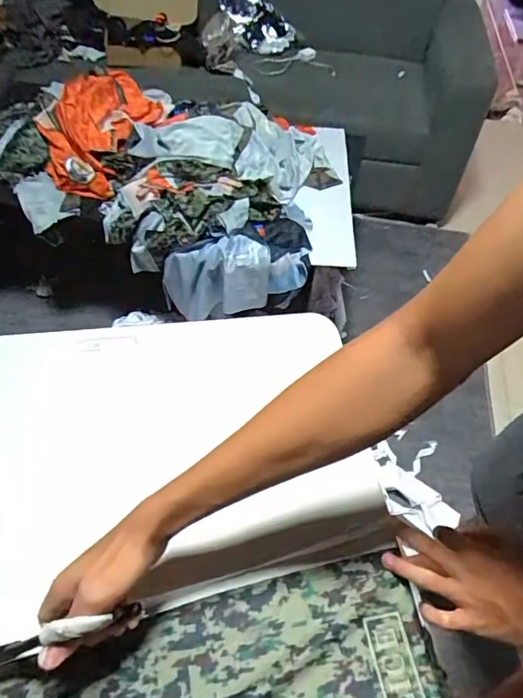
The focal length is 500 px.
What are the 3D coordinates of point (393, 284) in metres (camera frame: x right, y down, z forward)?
(0.475, -0.232, 1.802)

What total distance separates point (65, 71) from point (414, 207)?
138.9 cm

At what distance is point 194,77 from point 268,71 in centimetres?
28.3

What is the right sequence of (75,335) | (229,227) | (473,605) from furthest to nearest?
(229,227)
(75,335)
(473,605)

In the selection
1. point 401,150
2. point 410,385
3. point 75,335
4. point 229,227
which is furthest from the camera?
point 401,150

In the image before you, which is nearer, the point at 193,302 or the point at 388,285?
the point at 193,302

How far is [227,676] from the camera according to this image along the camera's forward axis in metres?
0.426

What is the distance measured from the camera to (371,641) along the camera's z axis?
44.1 cm

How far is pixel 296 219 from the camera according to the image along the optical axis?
4.094ft

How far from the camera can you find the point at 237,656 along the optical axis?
17.12 inches

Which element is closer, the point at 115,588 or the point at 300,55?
the point at 115,588

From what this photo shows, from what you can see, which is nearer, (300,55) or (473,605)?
(473,605)

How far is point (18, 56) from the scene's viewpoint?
5.554 ft

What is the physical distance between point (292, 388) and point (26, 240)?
4.431 ft

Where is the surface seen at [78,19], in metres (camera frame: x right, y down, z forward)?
(-0.612, -1.102, 1.674)

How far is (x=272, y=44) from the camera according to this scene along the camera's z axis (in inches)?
74.72

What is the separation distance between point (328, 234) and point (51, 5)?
1.248 m

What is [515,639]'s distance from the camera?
1.408ft

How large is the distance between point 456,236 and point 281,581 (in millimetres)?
1779

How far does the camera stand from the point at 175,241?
3.908 feet

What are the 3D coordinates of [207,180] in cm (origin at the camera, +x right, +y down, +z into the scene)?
(-12.7, -39.3, 116.3)

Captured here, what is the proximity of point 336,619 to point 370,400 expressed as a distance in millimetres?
230

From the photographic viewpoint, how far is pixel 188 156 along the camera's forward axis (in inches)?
45.67
